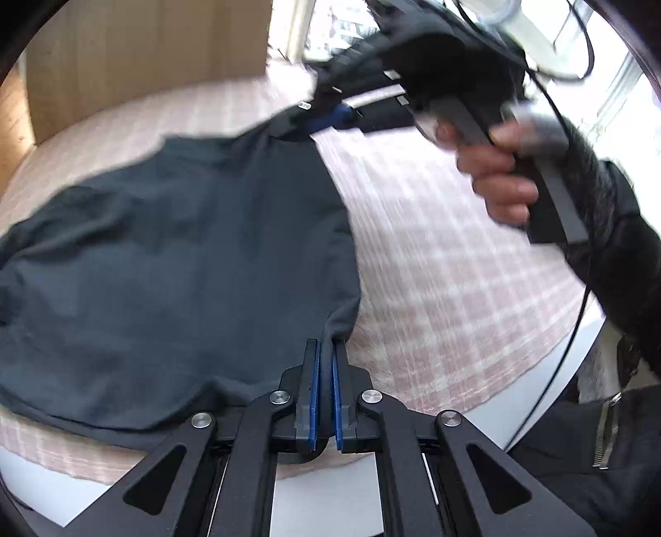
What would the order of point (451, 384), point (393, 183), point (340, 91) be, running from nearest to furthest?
point (340, 91)
point (451, 384)
point (393, 183)

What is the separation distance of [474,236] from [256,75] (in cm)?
47.5

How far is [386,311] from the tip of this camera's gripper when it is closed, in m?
0.127

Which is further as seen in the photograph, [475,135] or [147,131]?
[147,131]

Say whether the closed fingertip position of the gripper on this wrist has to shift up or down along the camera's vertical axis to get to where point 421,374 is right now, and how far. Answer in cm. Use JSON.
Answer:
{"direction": "down", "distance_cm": 5.7}

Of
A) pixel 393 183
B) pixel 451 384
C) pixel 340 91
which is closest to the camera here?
pixel 340 91

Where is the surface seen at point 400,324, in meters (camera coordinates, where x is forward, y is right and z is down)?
(0.241, 0.072, 0.044)

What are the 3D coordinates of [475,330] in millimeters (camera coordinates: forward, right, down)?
(258, 173, 59)

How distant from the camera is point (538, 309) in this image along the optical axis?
11.87 inches

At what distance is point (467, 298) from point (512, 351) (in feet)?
0.335

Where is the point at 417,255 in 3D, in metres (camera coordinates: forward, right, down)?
(0.281, 0.104, -0.028)

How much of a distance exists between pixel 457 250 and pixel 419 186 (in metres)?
0.109

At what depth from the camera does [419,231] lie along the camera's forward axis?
29.6cm

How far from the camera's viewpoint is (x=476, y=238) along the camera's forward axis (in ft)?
1.053

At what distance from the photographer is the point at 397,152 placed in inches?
14.09

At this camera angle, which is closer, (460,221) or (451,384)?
(451,384)

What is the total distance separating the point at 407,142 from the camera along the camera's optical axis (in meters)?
0.381

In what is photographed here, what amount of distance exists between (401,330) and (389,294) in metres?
0.038

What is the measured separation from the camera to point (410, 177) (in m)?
0.336

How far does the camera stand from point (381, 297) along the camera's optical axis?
24.8 cm

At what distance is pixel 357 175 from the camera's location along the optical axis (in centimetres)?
31.2

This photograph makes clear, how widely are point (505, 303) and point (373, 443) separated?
321mm

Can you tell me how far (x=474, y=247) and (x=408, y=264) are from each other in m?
0.123

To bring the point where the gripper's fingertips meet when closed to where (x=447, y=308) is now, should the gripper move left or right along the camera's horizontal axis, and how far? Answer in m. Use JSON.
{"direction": "right", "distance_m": 0.134}

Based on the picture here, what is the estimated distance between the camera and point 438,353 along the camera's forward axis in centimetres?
23.6

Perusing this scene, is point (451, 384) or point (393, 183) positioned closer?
point (451, 384)

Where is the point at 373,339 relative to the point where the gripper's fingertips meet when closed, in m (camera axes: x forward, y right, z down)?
(0.098, 0.042, 0.020)
